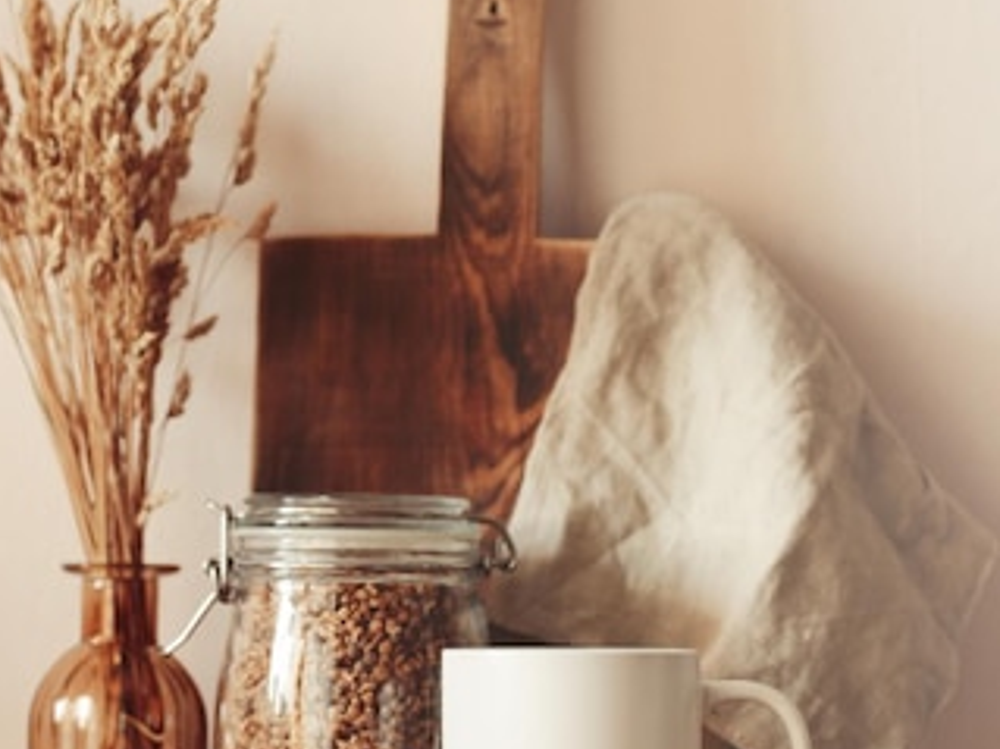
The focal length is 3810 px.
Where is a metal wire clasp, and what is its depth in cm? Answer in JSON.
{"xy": [214, 575], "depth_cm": 125.5}
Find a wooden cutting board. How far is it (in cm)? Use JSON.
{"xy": [443, 293], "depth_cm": 134.3}
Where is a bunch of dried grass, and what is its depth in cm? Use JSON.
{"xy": [67, 192], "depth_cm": 127.6}
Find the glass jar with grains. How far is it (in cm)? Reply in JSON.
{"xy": [340, 709], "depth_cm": 120.0}
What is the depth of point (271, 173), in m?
1.37
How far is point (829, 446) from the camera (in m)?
1.28
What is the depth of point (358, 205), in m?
1.37
